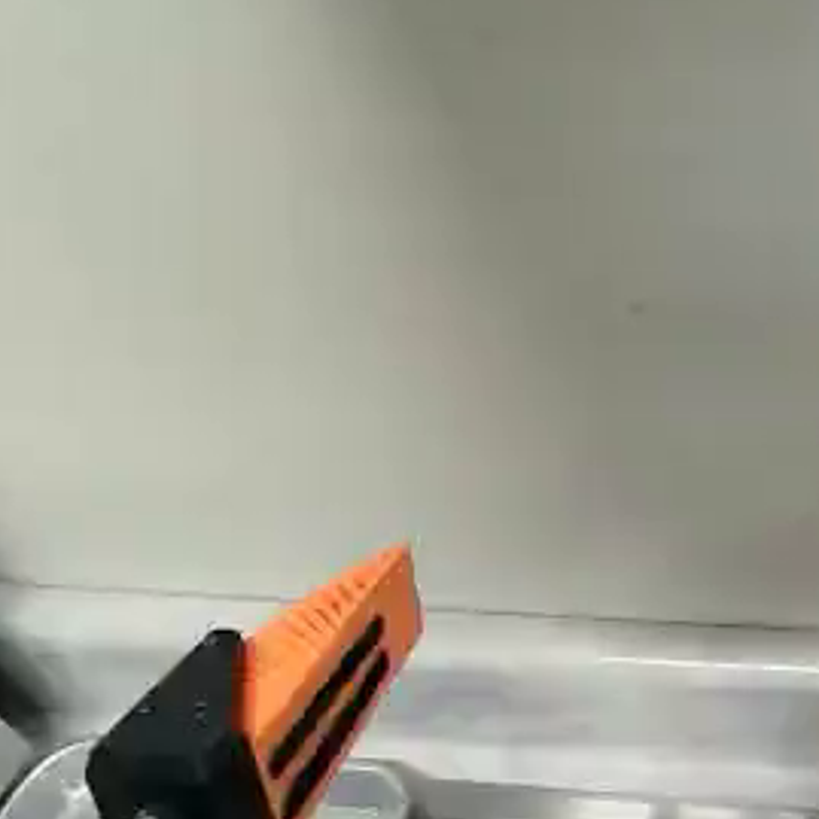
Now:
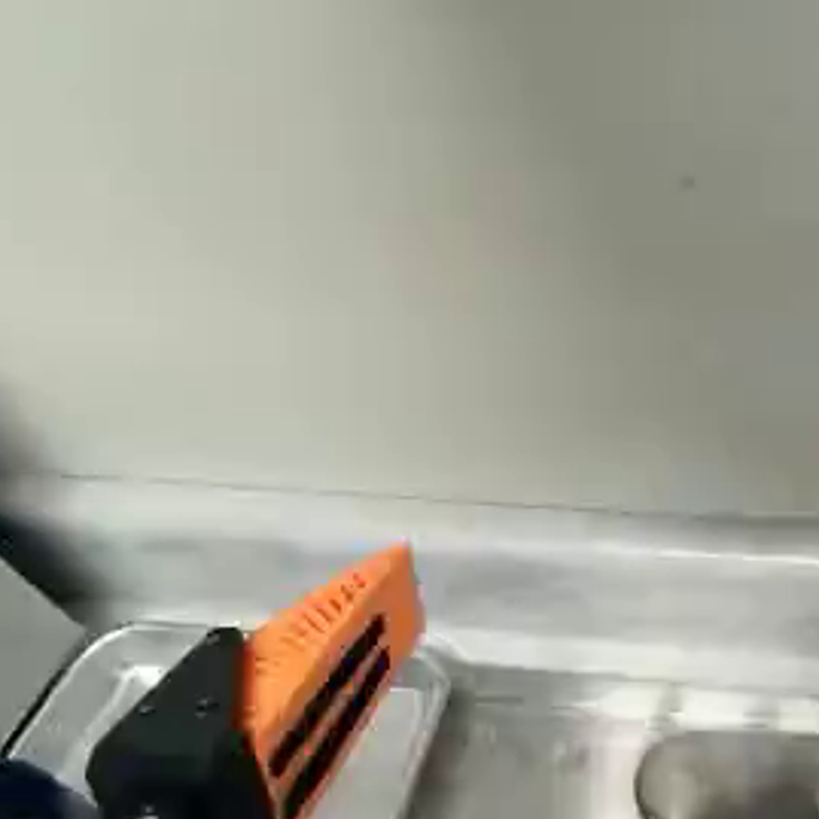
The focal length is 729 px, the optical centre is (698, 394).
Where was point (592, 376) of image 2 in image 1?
[555, 486]
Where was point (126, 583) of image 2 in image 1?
[77, 696]
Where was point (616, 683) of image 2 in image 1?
[583, 799]
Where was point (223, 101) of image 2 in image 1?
[187, 231]
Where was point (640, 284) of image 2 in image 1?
[601, 399]
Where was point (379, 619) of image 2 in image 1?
on the gripper
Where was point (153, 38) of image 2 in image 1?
[119, 173]
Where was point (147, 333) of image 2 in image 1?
[106, 446]
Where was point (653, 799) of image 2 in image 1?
out of view
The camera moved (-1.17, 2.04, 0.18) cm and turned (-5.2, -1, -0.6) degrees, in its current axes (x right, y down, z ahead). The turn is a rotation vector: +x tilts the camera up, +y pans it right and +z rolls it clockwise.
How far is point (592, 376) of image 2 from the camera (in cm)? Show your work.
In image 1: (555, 486)
Lens distortion: small
With the camera's turn undone = (555, 486) rotated by (5.2, 1, 0.6) degrees = (569, 418)
Disparity in y = 418 − 376 = 42 px
Pixels from centre = 418 − 394 = 24 px
Depth = (focal length × move down − pixels from centre × move ahead) / disparity = (729 × 2.04 − 24 × 0.18) / 42 = (1487.16 − 4.32) / 42 = 1482.84 / 42 = 35.3 cm
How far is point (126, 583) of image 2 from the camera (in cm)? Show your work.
In image 1: (77, 696)
Lens distortion: too large to triangulate
Depth ≈ 46.6 cm
